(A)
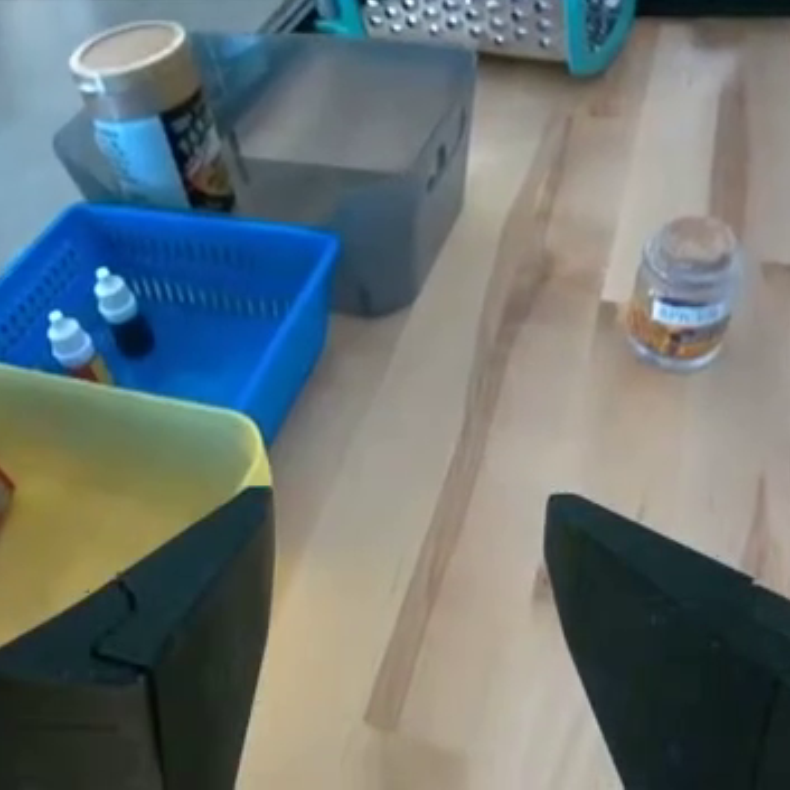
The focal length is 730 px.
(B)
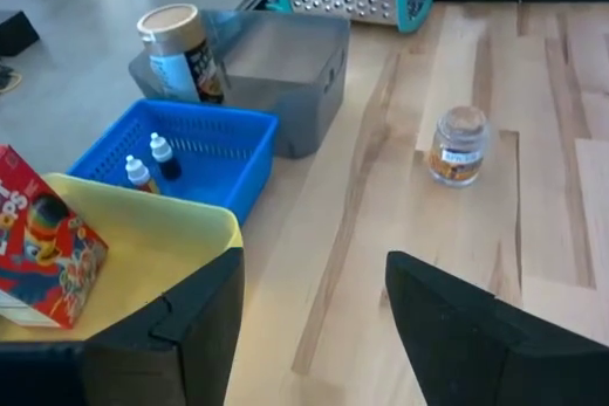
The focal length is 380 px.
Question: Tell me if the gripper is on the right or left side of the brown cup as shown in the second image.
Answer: right

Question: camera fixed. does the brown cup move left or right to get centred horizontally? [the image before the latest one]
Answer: right

